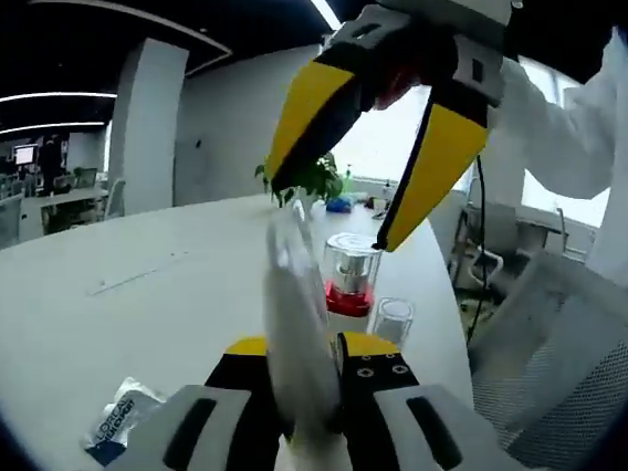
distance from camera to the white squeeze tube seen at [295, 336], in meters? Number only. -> 0.073
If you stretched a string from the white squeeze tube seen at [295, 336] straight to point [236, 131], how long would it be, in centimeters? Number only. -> 307.7
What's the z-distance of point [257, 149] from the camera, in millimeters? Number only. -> 2616
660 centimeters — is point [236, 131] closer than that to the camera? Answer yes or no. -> yes
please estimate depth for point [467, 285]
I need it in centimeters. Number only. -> 174.4
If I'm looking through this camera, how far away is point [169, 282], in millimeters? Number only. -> 376
